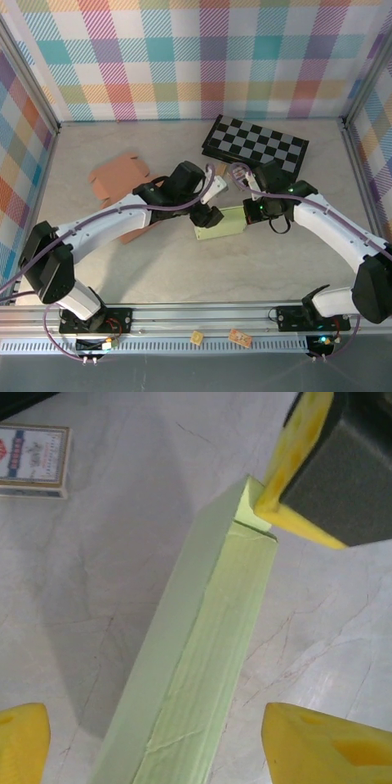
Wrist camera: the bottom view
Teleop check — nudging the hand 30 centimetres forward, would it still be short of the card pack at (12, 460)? No
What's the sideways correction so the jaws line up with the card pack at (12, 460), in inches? 4.5 inches left
